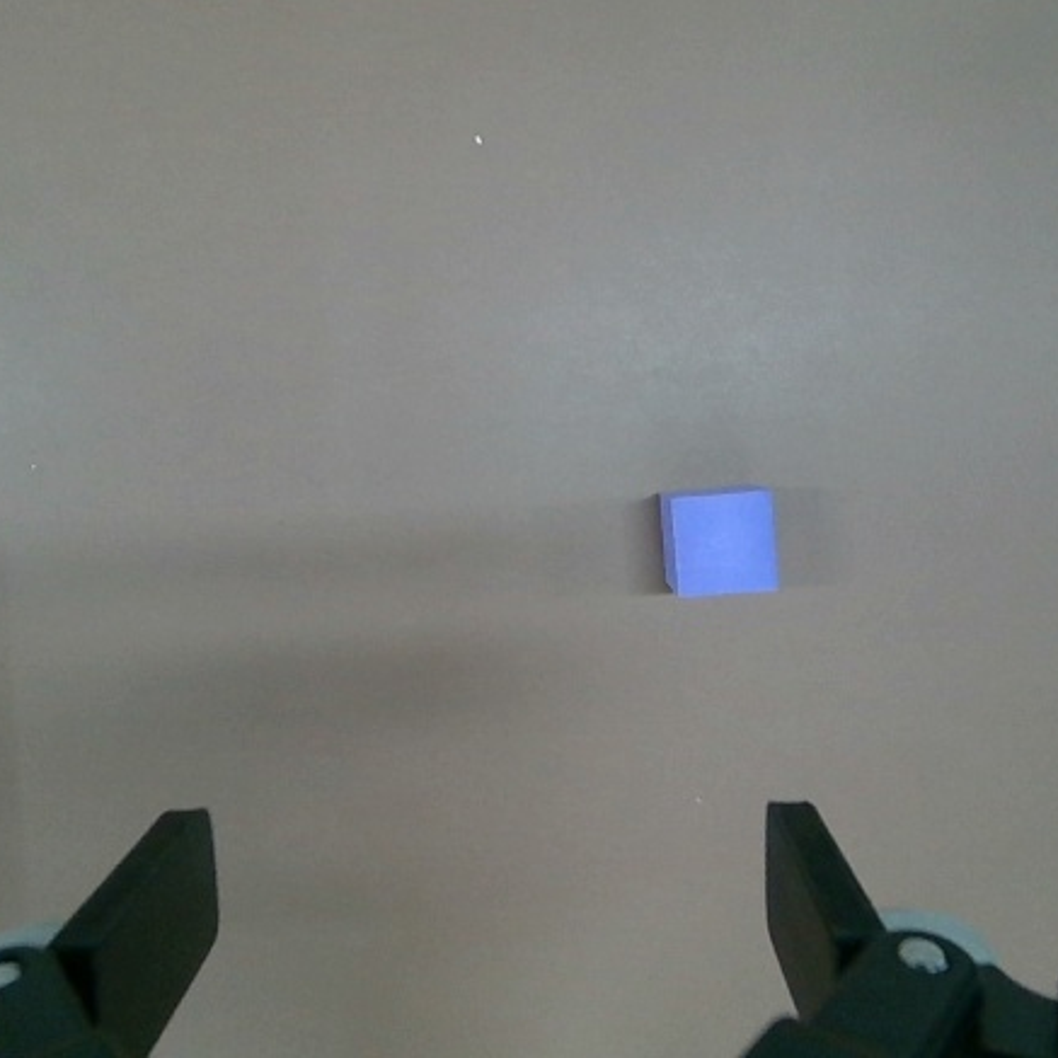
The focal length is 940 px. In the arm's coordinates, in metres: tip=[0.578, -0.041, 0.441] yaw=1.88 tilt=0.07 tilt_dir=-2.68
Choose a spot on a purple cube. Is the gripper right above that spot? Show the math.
Purple cube: at (722, 550)
Spot straight below the gripper: (538, 543)
Gap right in the picture ≈ 0.109 m
Gap up in the picture ≈ 0.001 m
Picture right, in the arm's axes = (cos(yaw), sin(yaw)) = (cos(1.88), sin(1.88)) = (-0.304, 0.953)
Picture up, in the arm's axes = (-sin(yaw), cos(yaw)) = (-0.953, -0.304)
Move = gap right * picture right + gap up * picture up = 0.109 * (-0.304, 0.953) + 0.001 * (-0.953, -0.304) = (-0.034, 0.104) m
Target = tip + move = (0.578, -0.041) + (-0.034, 0.104) = (0.544, 0.063) m
Distance to move = sqrt((-0.034)^2 + 0.104^2) = 0.109 m
Lined up (within 0.02 m)? 0.109 >= 0.02, so no
